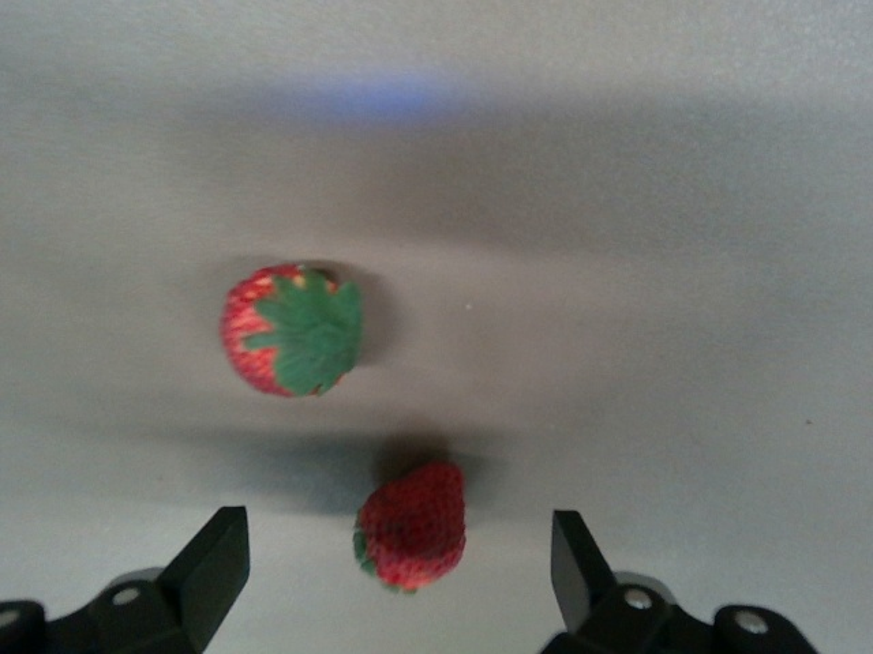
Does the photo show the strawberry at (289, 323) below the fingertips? No
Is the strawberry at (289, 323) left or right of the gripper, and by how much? Left 2.1 centimeters
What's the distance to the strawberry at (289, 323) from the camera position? 11.2 centimeters
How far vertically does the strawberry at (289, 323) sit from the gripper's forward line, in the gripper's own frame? Up 6.6 centimeters
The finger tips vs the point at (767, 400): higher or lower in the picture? Lower
